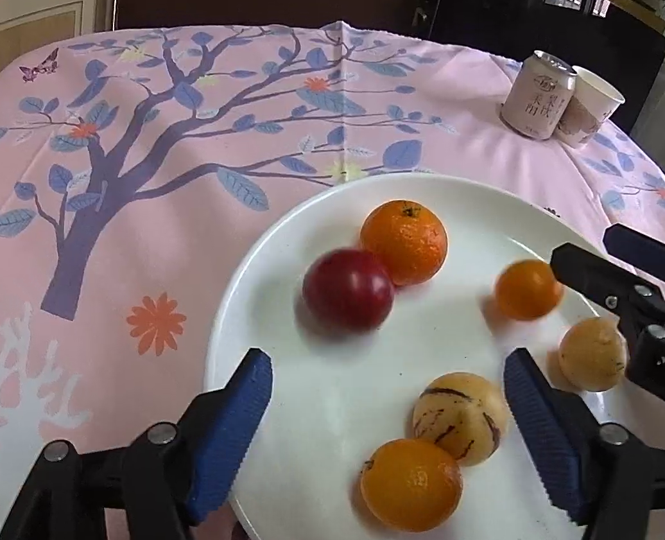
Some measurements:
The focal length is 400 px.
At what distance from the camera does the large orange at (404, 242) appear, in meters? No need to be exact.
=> 0.19 m
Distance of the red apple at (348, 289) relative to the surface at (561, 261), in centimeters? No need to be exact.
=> 9 cm
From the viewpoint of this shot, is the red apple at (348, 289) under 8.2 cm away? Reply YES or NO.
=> NO
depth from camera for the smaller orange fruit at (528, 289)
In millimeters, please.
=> 187 mm
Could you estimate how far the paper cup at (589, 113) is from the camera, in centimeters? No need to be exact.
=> 35 cm
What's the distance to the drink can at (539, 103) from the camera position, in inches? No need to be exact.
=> 14 in
